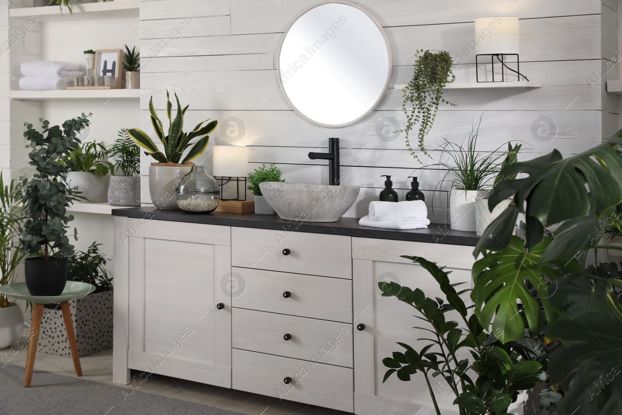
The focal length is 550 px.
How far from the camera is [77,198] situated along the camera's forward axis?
3.34 m

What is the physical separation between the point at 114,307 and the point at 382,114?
156 cm

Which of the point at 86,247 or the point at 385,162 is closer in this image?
the point at 385,162

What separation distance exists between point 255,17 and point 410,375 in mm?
1788

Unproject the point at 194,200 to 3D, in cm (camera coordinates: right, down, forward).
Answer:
(-53, -3, 255)

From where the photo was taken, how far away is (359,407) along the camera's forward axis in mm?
2170

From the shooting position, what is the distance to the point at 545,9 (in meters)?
2.14

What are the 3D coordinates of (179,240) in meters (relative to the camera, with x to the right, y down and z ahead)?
(-0.59, 0.15, 2.49)

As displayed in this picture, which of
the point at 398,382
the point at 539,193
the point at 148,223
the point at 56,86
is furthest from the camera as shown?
the point at 56,86

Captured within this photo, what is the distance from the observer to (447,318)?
6.56ft

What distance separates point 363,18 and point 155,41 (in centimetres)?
117

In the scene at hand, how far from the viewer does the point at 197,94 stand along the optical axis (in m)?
2.86

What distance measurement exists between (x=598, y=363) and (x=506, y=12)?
1.66 metres

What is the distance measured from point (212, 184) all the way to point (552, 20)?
5.20ft

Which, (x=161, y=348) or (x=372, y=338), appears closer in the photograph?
(x=372, y=338)

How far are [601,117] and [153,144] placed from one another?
197 centimetres

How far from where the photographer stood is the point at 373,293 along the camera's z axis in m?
2.12

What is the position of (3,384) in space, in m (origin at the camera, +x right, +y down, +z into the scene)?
(-1.44, 0.83, 2.61)

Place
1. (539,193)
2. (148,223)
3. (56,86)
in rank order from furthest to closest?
(56,86)
(148,223)
(539,193)

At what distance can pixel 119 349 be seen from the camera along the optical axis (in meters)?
2.66

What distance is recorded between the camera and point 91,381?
268cm

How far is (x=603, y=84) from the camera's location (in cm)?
212

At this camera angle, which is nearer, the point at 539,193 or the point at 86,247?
the point at 539,193
